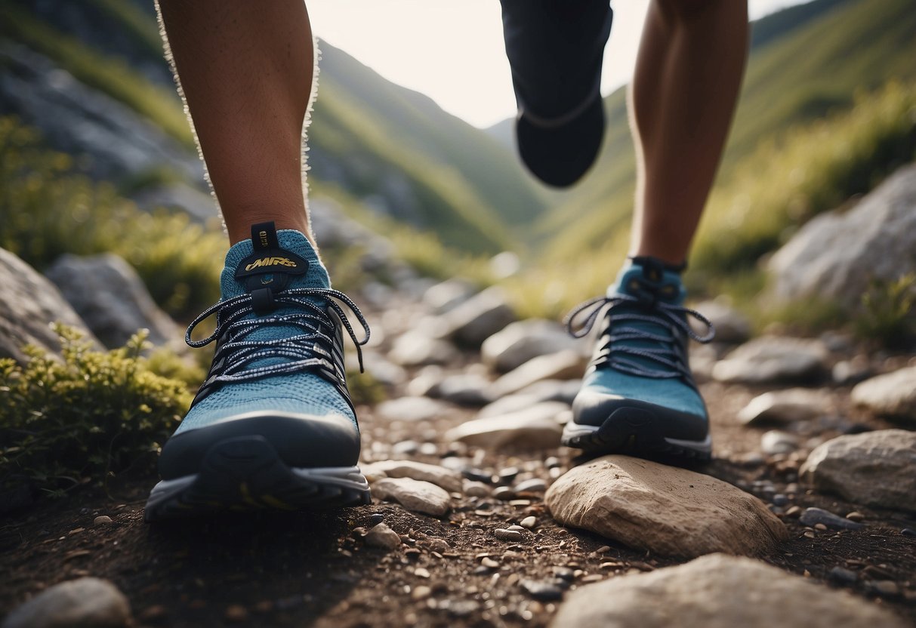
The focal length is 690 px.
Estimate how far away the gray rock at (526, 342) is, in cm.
126.2
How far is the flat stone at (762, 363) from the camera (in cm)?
103.1
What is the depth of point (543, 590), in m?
0.41
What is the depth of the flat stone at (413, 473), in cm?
58.9
